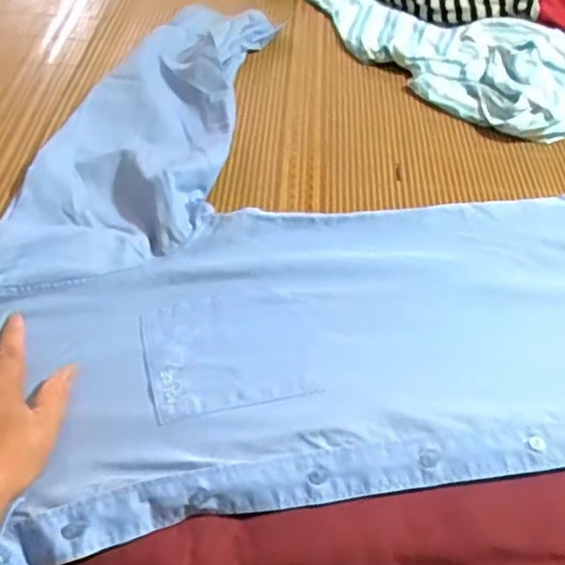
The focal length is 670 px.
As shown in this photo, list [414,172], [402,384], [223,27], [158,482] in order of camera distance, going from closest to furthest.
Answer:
1. [158,482]
2. [402,384]
3. [414,172]
4. [223,27]

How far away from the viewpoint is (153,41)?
33.93 inches

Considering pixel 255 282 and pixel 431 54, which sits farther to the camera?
pixel 431 54

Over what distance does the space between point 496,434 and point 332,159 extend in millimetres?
355

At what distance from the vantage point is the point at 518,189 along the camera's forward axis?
0.715m

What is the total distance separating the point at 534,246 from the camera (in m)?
0.624

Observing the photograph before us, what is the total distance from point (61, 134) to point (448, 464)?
0.511 metres

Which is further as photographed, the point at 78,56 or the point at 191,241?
the point at 78,56

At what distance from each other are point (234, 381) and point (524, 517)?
0.229 m

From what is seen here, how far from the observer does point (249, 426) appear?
0.489 m

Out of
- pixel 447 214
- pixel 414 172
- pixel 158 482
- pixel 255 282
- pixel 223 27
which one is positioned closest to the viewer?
pixel 158 482

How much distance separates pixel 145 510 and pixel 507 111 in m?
0.581

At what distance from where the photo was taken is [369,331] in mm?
549

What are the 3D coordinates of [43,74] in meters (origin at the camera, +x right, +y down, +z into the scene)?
(-0.291, -0.254, 0.835)

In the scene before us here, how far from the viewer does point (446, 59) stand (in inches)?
33.20

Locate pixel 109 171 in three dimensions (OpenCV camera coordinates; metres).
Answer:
(-0.173, -0.111, 0.682)

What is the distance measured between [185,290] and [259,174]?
0.178m

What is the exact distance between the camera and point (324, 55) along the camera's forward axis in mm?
876

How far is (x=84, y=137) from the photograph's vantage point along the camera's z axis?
71.6 centimetres

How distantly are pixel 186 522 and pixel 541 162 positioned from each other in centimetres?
54.4

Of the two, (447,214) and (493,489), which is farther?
(447,214)

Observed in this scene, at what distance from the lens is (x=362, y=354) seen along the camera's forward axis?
1.749 ft

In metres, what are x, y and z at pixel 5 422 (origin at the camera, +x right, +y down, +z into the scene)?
(-0.190, 0.096, 0.469)
